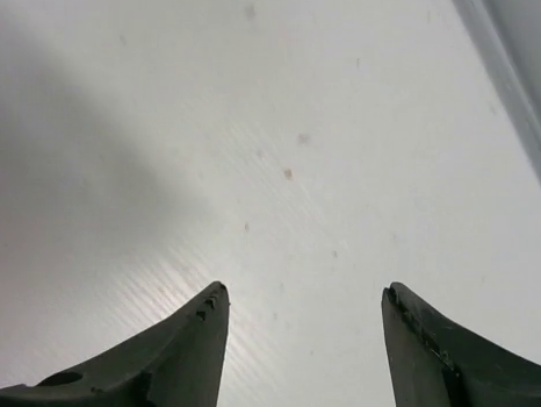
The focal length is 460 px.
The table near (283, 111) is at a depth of 31.0 cm.
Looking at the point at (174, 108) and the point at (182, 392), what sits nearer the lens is the point at (182, 392).
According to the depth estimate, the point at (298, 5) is 31.0 cm from the camera.
